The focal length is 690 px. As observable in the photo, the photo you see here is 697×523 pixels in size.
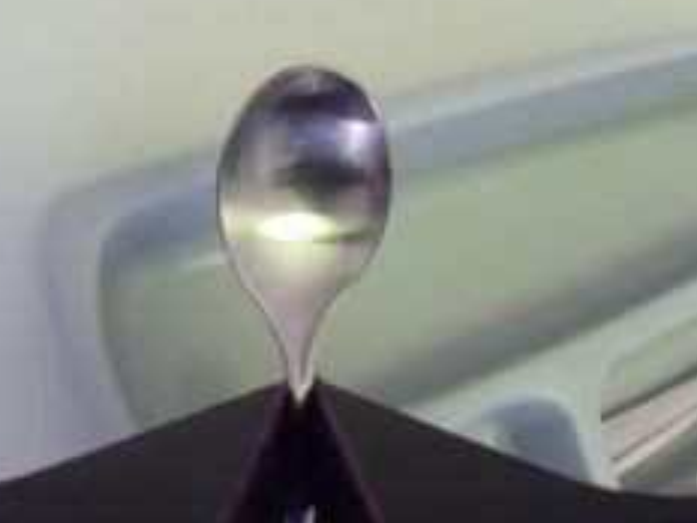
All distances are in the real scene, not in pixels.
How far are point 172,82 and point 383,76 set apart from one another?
7.9cm

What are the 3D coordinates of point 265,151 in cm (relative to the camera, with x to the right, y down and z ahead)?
(-1.3, -1.7, 10.5)

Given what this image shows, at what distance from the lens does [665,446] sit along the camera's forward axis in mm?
229

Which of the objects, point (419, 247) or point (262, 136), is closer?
point (262, 136)

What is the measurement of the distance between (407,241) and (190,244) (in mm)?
72

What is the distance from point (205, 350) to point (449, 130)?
0.328ft

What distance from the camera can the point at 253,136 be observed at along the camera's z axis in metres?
0.105

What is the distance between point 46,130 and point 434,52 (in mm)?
150

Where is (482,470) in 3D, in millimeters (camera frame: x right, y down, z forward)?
(14, 21, 66)

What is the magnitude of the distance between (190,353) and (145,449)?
132mm

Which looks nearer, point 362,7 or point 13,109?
point 13,109

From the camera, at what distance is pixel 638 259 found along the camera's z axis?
0.835 ft

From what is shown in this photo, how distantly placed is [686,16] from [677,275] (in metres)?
0.156

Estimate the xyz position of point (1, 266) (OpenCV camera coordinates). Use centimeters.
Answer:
(-10.8, 0.3, 19.4)

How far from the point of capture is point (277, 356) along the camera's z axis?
20.8 centimetres

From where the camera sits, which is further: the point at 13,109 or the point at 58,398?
the point at 13,109

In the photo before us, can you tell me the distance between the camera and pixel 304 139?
0.104m

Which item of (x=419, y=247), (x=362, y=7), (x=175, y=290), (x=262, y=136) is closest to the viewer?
(x=262, y=136)

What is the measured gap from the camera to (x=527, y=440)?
18.9cm

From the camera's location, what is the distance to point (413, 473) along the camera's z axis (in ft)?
0.214

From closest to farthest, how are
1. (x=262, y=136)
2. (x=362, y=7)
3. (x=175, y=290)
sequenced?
(x=262, y=136), (x=175, y=290), (x=362, y=7)

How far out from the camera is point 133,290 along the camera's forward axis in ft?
0.654

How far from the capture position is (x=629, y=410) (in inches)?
9.11
